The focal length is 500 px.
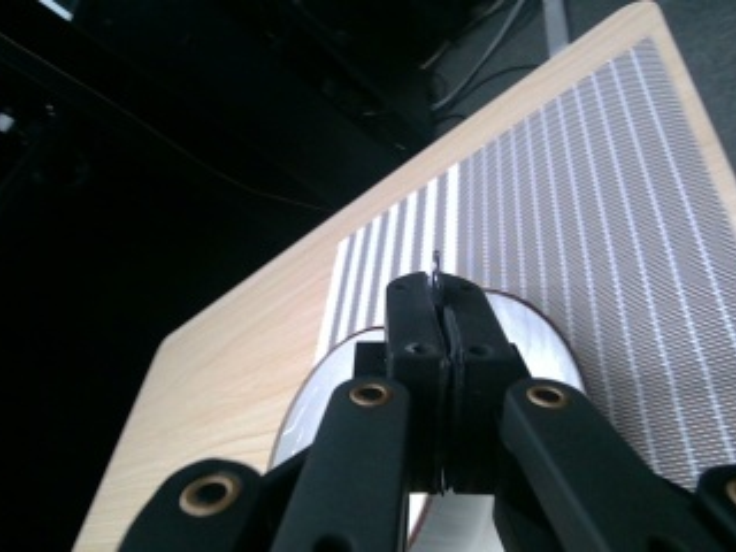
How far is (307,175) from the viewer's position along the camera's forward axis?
1715 millimetres

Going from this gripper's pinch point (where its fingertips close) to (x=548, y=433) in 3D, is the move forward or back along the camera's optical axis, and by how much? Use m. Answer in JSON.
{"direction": "back", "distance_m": 0.048}

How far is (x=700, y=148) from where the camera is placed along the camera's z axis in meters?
0.237

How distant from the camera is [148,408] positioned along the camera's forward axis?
0.713 metres

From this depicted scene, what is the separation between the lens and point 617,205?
0.849ft

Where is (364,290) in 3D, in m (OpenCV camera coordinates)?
(-0.003, 0.012, 0.414)

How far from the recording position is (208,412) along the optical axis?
0.538 m

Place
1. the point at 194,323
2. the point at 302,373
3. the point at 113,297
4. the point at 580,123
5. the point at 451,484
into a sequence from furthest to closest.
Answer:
the point at 113,297 → the point at 194,323 → the point at 302,373 → the point at 580,123 → the point at 451,484

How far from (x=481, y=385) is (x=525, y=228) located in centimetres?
24.0

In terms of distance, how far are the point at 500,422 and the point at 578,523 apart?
0.029 meters

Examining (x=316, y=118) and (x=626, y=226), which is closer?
(x=626, y=226)

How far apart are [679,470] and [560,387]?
0.144m

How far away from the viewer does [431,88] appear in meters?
2.141

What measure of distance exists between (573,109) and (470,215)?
96 millimetres

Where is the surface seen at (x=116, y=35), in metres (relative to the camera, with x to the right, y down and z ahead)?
(-0.691, -0.661, 1.379)

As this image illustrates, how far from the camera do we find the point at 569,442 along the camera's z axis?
6.2 cm

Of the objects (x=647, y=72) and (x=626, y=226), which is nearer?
(x=626, y=226)

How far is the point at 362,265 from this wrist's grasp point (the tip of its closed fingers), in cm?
32.6

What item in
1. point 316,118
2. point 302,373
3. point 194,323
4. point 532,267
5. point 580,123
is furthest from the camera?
point 316,118

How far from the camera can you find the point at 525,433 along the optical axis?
0.066 m

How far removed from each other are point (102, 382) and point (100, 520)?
2.502 ft

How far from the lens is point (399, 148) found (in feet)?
5.995

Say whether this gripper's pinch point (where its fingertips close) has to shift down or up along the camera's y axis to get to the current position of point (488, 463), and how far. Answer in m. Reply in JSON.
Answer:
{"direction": "down", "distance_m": 0.025}

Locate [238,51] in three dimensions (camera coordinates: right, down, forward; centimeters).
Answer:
(-38.1, -66.0, 147.3)

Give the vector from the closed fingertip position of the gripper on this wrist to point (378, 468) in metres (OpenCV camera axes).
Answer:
(-0.010, 0.016, -0.053)

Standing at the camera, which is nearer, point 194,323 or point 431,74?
point 194,323

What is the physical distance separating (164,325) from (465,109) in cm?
128.9
